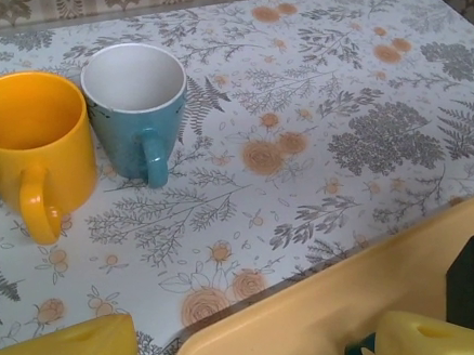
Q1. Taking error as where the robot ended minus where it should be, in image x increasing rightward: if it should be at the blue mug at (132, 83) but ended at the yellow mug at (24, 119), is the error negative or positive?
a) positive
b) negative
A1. b)

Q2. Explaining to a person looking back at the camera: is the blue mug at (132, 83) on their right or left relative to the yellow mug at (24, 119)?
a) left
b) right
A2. a)

